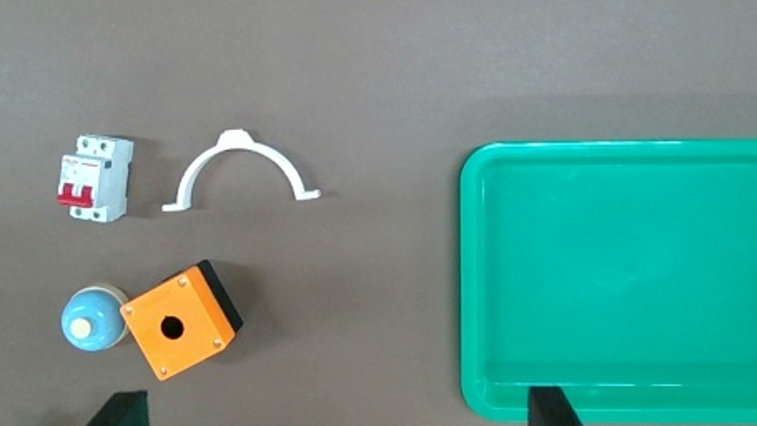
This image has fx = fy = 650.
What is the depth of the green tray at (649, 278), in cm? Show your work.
Actual size ≈ 26.4 cm
Opposite edges: (648, 140), (648, 421)
Size in pixels = 421 - 140 = 281 px
Distance from the camera = focal length · actual size / size in pixels = 650 · 26.4 / 281 = 61.1 cm
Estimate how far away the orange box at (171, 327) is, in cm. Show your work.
Actual size ≈ 8.6 cm
Opposite edges: (140, 345), (226, 297)
Size in pixels = √((226 - 140)² + (345 - 297)²) = 98 px
Distance from the camera = focal length · actual size / size in pixels = 650 · 8.6 / 98 = 57.0 cm
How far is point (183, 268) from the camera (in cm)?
64.2
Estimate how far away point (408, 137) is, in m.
0.617
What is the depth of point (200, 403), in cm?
65.3
